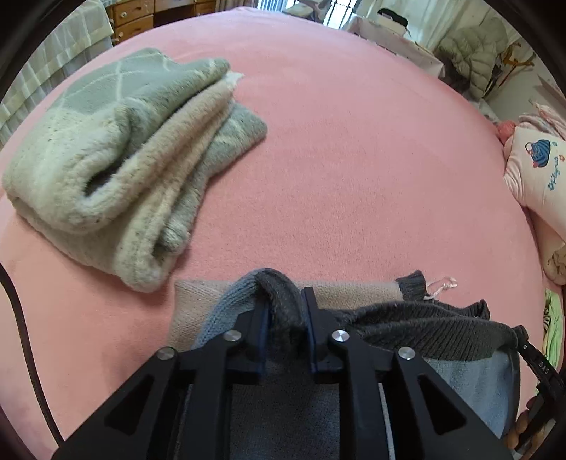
Operator: Next: point (342, 373) or point (272, 228), which is closer to the camera?
Robot: point (342, 373)
Operator: Next: point (171, 340) or point (273, 224), which is closer to the camera?
Robot: point (171, 340)
Operator: Next: point (331, 302) or point (331, 364), which is closer to the camera?
Robot: point (331, 364)
Operator: the camera and point (374, 93) less than 100 millimeters apart? (yes/no)
Robot: no
Operator: Distance from point (331, 364) to point (273, 224)?
Robot: 112 millimeters
